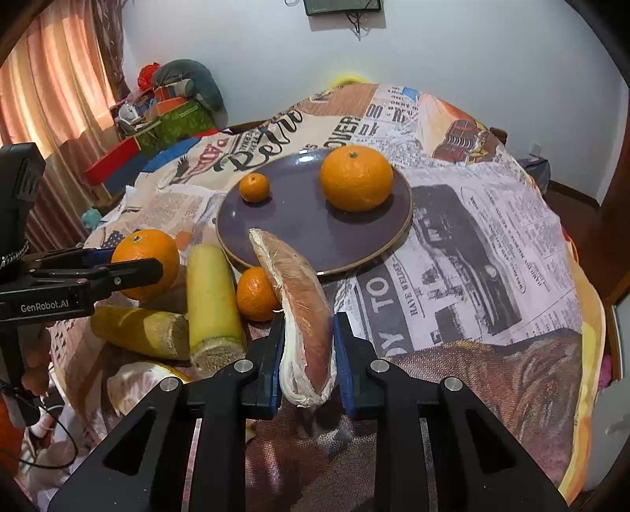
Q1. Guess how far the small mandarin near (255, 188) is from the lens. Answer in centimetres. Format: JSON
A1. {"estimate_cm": 24.5}

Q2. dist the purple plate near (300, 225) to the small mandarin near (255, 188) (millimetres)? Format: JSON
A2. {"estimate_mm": 66}

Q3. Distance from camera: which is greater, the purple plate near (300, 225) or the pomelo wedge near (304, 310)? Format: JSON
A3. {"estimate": "purple plate"}

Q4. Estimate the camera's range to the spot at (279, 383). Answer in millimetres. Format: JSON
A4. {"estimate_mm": 77}

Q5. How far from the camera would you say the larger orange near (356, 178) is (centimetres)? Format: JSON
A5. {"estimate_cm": 19.0}

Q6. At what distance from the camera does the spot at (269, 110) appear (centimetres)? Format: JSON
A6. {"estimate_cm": 137.4}

